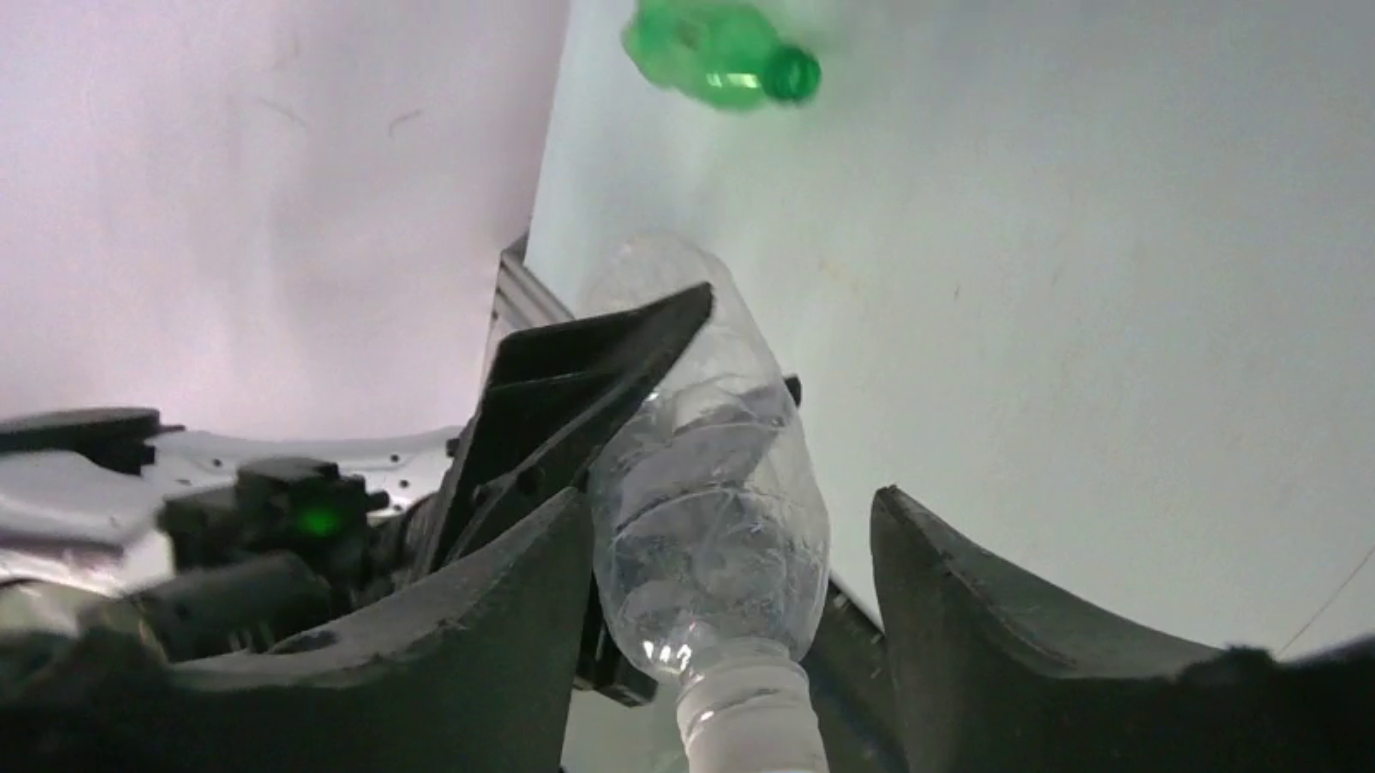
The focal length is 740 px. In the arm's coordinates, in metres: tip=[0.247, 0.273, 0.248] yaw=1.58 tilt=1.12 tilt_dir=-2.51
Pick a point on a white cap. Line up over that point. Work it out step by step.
White cap: pixel (751, 755)
Spot straight below the gripper: (1185, 429)
Gap right in the image ≈ 0.008 m (measured in the arm's xy plane; from this camera angle, the point appears left of the landing spot)
Gap up in the image ≈ -0.050 m
Image right, in the arm's axes = (cos(yaw), sin(yaw)) = (cos(1.58), sin(1.58)) = (-0.009, 1.000)
Image up, in the arm's axes = (-sin(yaw), cos(yaw)) = (-1.000, -0.009)
Move = gap right × image right + gap up × image up = 0.008 × (-0.009, 1.000) + (-0.050) × (-1.000, -0.009) = (0.050, 0.008) m
New position = tip + move = (0.247, 0.273) + (0.050, 0.008) = (0.297, 0.281) m
Length of the move = √(0.050² + 0.008²) = 0.051 m
Lined up before the move (within 0.02 m)? 0.051 ≥ 0.02, so no
